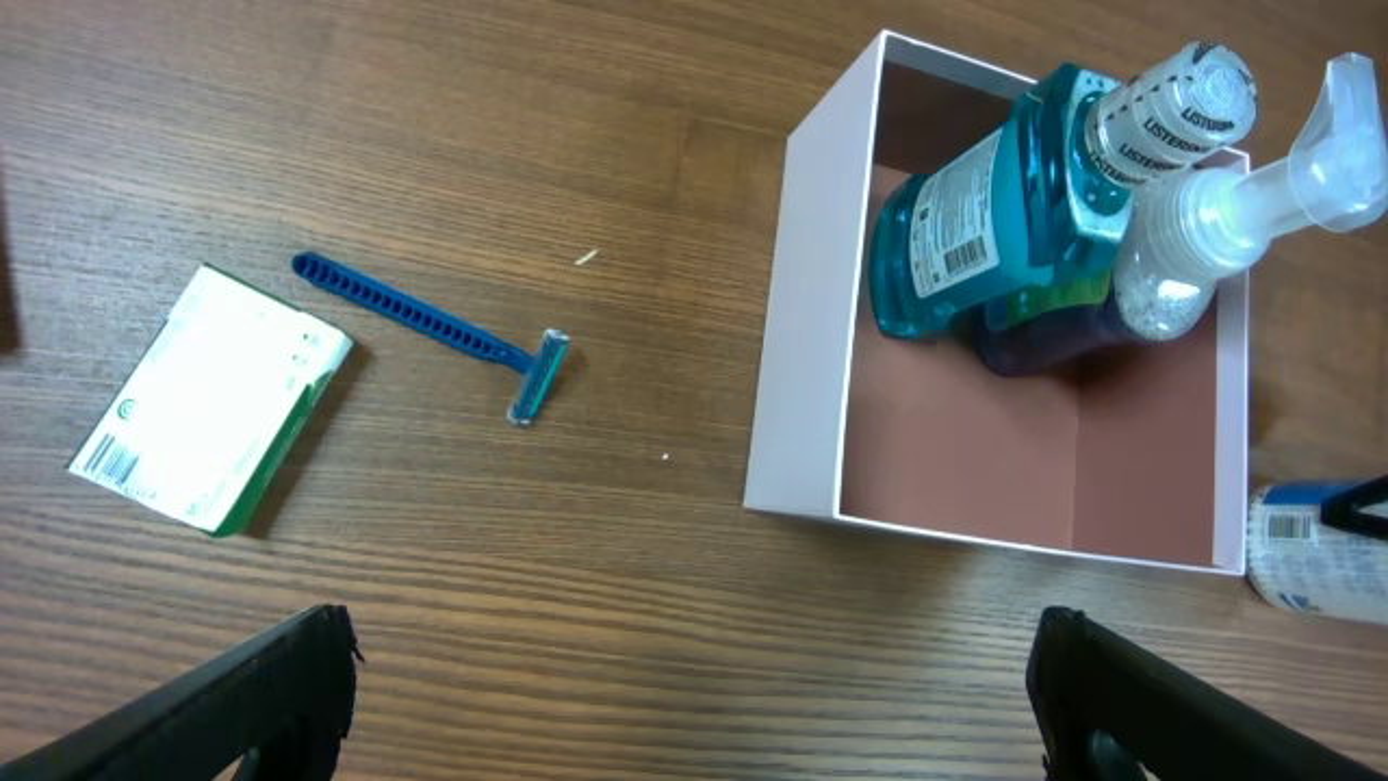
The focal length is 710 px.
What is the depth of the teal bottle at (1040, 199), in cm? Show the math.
Real size ≈ 17.3 cm
Edge pixels: (877, 321), (1236, 55)
Size in pixels = sqrt((1236 - 877)^2 + (321 - 55)^2) = 447 px
Depth = focal length * real size / size in pixels = 710 * 17.3 / 447 = 27.5 cm
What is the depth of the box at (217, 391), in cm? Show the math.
Real size ≈ 8.5 cm
Edge pixels: (150, 506), (274, 297)
Size in pixels = sqrt((274 - 150)^2 + (506 - 297)^2) = 243 px
Depth = focal length * real size / size in pixels = 710 * 8.5 / 243 = 24.8 cm
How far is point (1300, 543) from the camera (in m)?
0.37
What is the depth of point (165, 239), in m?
0.28
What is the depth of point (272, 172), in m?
0.29
